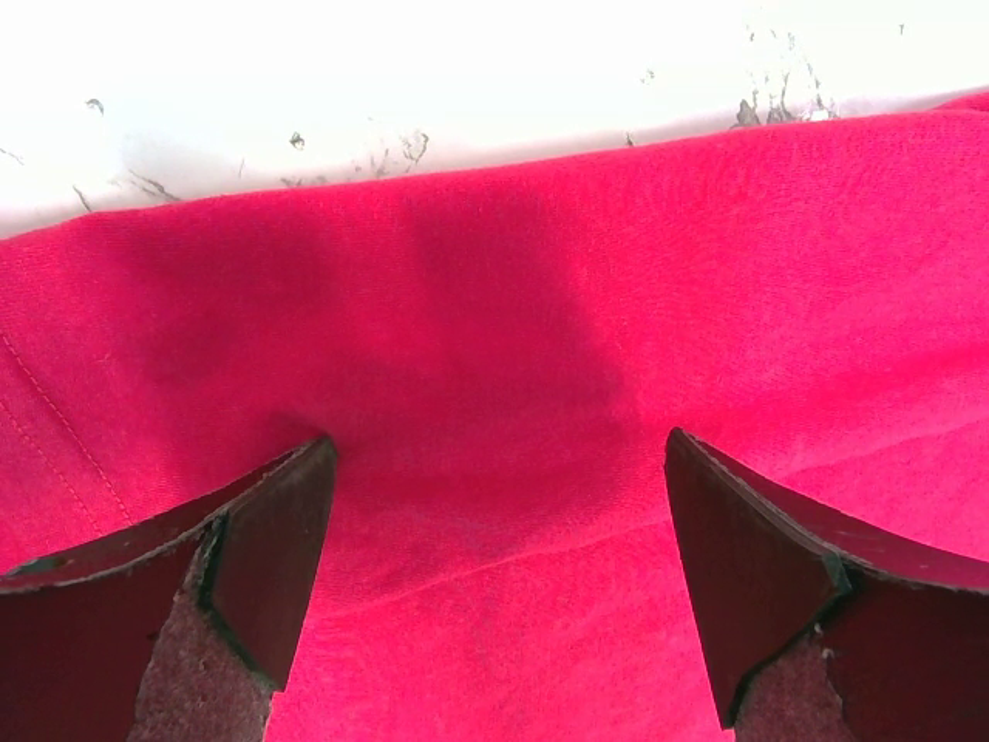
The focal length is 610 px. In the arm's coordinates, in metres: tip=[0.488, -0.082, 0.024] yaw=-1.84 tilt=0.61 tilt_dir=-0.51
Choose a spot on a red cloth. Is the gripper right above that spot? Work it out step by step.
Red cloth: pixel (510, 309)
Spot straight below the gripper: (494, 444)
Offset right in the picture ~ 0.004 m
Offset up in the picture ~ 0.035 m
Picture right, in the arm's axes = (cos(yaw), sin(yaw)) = (cos(-1.84), sin(-1.84)) = (-0.266, -0.964)
Picture up, in the arm's axes = (-sin(yaw), cos(yaw)) = (0.964, -0.266)
Move = offset right * picture right + offset up * picture up = 0.004 * (-0.266, -0.964) + 0.035 * (0.964, -0.266) = (0.033, -0.013) m
Goal = tip + move = (0.488, -0.082) + (0.033, -0.013) = (0.521, -0.095) m
Length of the move = sqrt(0.033**2 + (-0.013)**2) = 0.035 m
Lined up (within 0.02 m)? 0.035 >= 0.02, so no
